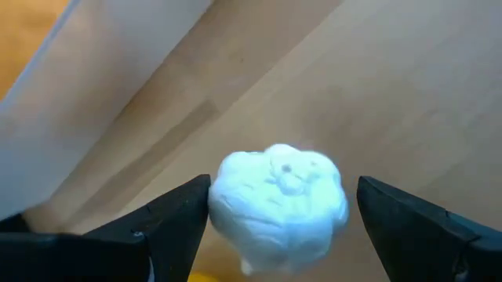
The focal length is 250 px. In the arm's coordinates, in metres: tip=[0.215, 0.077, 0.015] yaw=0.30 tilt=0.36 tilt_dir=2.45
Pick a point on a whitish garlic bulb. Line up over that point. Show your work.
Whitish garlic bulb: pixel (278, 204)
Spot straight below the gripper: (276, 187)
Offset right in the picture ≈ 0.003 m
Offset up in the picture ≈ -0.001 m
Picture right, in the arm's axes = (cos(yaw), sin(yaw)) = (cos(0.30), sin(0.30)) = (0.955, 0.296)
Picture up, in the arm's axes = (-sin(yaw), cos(yaw)) = (-0.296, 0.955)
Move = offset right × picture right + offset up × picture up = 0.003 × (0.955, 0.296) + (-0.001) × (-0.296, 0.955) = (0.003, 0.000) m
Target = tip + move = (0.215, 0.077) + (0.003, 0.000) = (0.218, 0.077) m
Distance to move = √(0.003² + 0.000²) = 0.003 m
Already lined up (within 0.02 m)? 0.003 < 0.02, so yes
